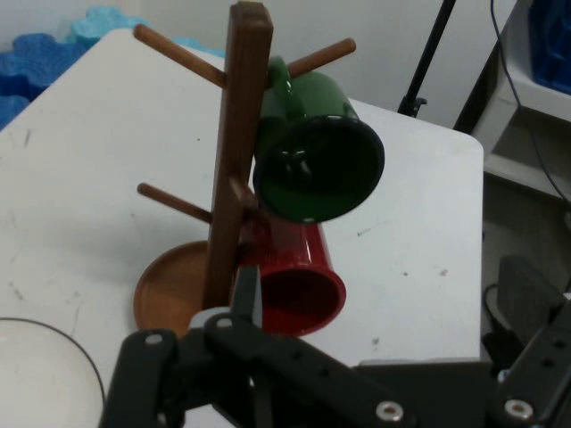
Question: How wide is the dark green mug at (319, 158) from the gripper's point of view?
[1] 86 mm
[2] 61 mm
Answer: 1

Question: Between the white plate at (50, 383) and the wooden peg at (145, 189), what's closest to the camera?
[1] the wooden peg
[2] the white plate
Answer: 1

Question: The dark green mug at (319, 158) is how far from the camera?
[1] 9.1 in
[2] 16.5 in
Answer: 2

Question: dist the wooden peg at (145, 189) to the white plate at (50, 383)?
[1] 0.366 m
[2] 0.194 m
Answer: 2

